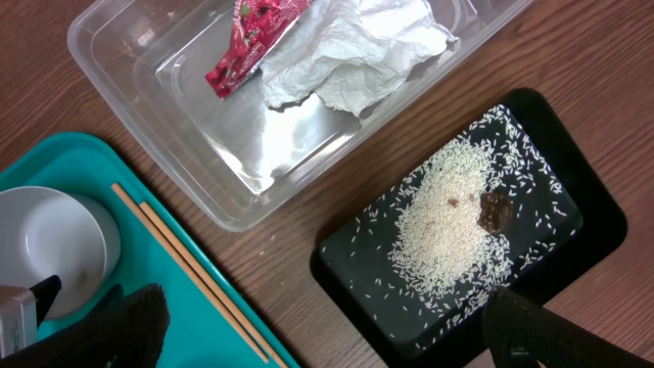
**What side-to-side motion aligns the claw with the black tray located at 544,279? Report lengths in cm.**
23.3 centimetres right.

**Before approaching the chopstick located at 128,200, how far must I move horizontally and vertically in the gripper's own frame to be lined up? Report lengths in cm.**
19.5 centimetres left, then 8.1 centimetres down.

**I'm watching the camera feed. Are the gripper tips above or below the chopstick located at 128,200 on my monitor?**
Below.

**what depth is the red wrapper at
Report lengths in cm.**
28.6 centimetres.

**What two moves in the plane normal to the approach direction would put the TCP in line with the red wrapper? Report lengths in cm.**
5.4 centimetres left, then 8.3 centimetres up.

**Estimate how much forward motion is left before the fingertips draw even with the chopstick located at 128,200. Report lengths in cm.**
21.6 centimetres.

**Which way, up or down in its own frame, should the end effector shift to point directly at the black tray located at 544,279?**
Down.

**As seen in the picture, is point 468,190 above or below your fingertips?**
Above.

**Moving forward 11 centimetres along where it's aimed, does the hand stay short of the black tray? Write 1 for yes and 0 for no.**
1

